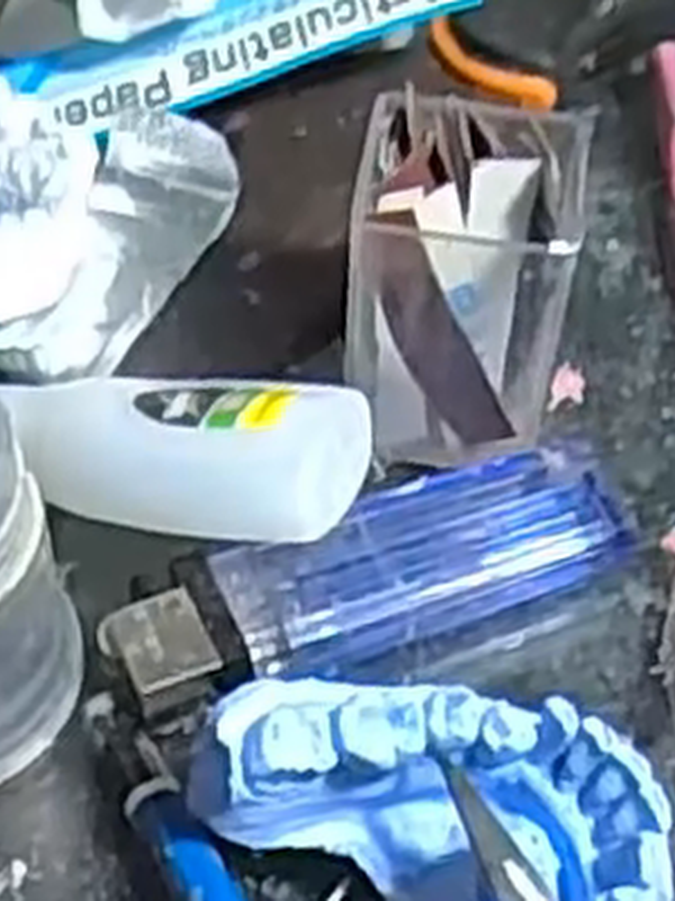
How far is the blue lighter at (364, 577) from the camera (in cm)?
25.5
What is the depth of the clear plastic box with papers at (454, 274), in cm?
26.8
